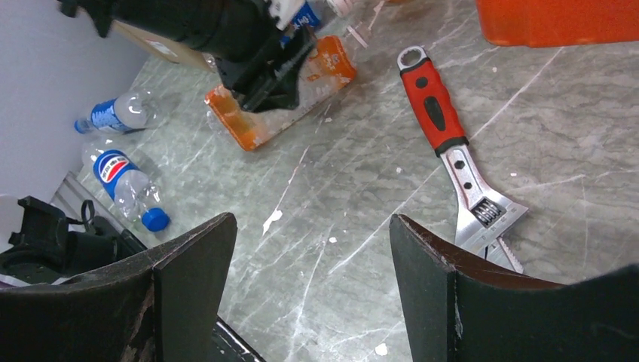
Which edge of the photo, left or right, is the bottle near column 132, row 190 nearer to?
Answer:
left
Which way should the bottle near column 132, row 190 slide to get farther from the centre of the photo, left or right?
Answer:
left
